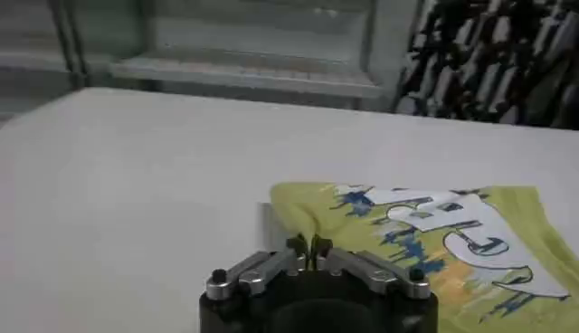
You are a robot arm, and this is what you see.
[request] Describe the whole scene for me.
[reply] A black gripper with metallic linkages is at the bottom of the view, with its tips by the edge of a yellow-green garment with white, blue and orange print. The garment lies on a white tabletop. Behind the table are pale grey structures, and a black-and-white patterned area at the upper right.
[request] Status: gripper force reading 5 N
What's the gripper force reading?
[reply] The gripper force reading is 5 N.
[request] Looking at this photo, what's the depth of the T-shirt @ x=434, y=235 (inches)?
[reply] It's about 11.0 in away.
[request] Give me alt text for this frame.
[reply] A robot gripper reaches toward a yellow-green printed garment on a white table.
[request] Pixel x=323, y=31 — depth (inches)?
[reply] Estimated at 49.0 in.
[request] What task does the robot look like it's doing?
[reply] Handling or folding a garment
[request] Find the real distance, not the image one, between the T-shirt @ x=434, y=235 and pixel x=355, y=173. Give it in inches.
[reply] approx 4.8 in
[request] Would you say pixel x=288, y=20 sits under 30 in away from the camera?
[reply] no
